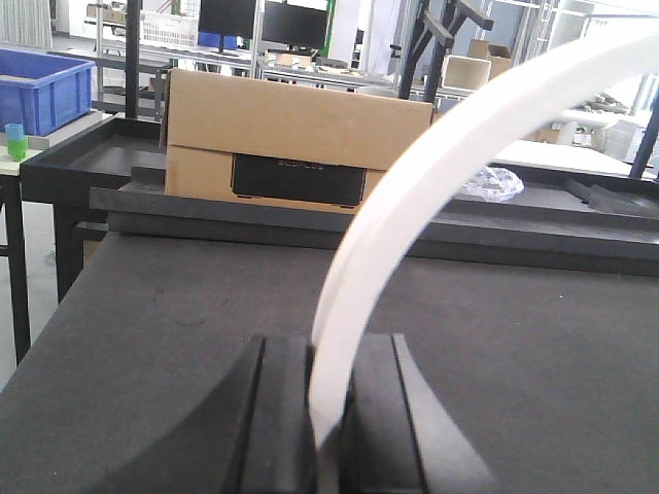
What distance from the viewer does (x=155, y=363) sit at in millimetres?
591

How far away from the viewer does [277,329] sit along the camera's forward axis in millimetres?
687

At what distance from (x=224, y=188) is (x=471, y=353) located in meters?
0.482

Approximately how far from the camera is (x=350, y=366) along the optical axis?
3.48 inches

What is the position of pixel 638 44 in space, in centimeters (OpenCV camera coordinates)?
(5.3, -3.0, 8.4)

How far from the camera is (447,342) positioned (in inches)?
28.49

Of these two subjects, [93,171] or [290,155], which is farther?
[93,171]

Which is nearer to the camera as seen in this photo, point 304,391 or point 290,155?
point 304,391

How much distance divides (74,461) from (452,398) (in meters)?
0.409

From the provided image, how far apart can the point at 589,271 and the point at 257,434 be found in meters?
1.111

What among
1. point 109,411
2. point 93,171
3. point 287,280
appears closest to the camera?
point 109,411

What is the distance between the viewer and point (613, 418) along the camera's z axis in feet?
2.040

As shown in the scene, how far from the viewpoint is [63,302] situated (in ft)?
2.202

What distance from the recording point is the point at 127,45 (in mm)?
1671

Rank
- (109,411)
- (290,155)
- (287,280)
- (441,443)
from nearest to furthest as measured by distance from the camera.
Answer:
(441,443), (109,411), (287,280), (290,155)

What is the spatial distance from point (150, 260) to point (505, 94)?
2.601 feet

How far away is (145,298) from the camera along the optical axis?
71.4 centimetres

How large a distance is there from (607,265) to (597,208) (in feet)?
2.306

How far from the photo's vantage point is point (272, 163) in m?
0.891

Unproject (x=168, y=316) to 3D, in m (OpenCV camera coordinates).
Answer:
(-0.197, 0.123, 0.681)

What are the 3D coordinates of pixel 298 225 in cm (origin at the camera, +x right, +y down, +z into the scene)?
(-3.3, 0.3, 91.0)

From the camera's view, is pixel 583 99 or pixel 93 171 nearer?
pixel 583 99
